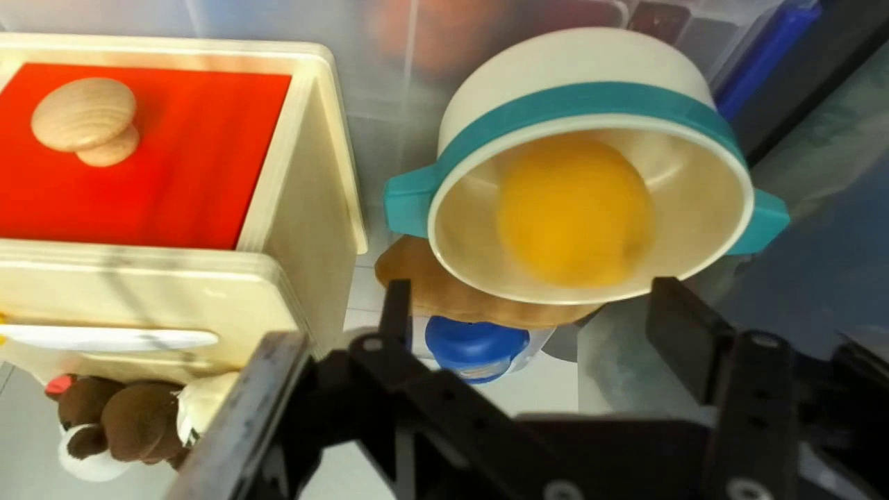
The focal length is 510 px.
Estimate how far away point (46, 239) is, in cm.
16.3
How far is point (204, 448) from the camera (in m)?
0.086
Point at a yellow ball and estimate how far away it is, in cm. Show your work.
Pixel: (575, 210)
Edges: (498, 210), (653, 210)
Size in the image = 653 − 498 = 155 px
True size ≈ 6.1 cm
Distance = focal length × true size / size in the image = 510 × 6.1 / 155 = 20.1 cm
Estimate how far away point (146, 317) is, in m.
0.175
